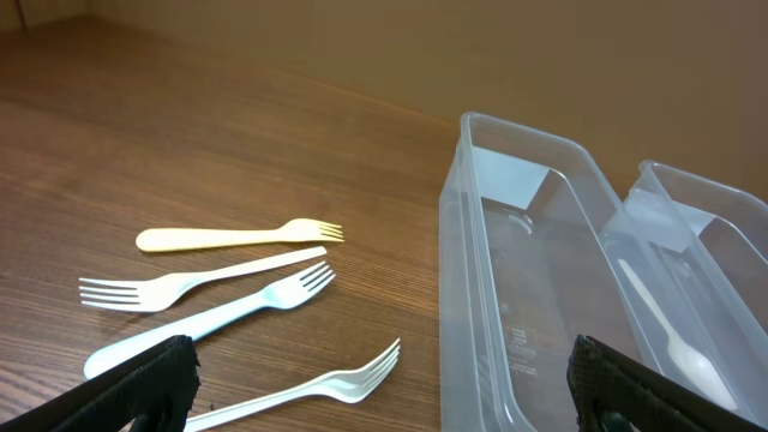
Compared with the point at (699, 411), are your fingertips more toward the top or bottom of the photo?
The fingertips are closer to the top edge than the point at (699, 411).

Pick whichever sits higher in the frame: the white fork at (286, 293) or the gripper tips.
The white fork at (286, 293) is higher in the frame.

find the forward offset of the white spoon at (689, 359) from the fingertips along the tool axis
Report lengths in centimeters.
Approx. 10.8 centimeters.

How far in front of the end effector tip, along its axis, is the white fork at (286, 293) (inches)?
6.3 inches.

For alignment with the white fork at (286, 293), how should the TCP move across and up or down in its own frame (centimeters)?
The in-plane displacement from the gripper axis to the white fork at (286, 293) amounts to 7.2 centimeters left and 10.4 centimeters down.

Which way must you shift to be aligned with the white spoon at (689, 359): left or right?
The white spoon at (689, 359)? right.

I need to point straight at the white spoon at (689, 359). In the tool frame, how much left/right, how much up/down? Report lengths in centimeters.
Move the gripper 19.2 centimeters right and 11.4 centimeters down.

